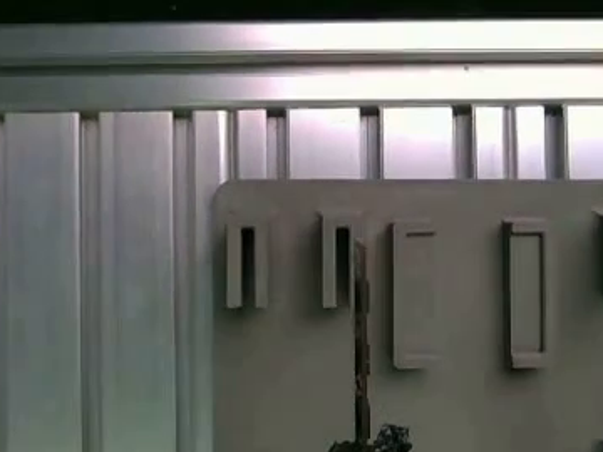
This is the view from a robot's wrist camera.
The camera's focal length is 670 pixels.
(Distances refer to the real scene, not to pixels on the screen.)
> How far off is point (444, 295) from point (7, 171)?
approximately 190 mm
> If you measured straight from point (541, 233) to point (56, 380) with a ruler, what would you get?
approximately 209 mm
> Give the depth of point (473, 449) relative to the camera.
approximately 276 mm
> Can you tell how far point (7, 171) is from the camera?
approximately 281 mm
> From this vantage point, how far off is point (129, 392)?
approximately 283 mm
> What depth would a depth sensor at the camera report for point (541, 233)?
approximately 264 mm
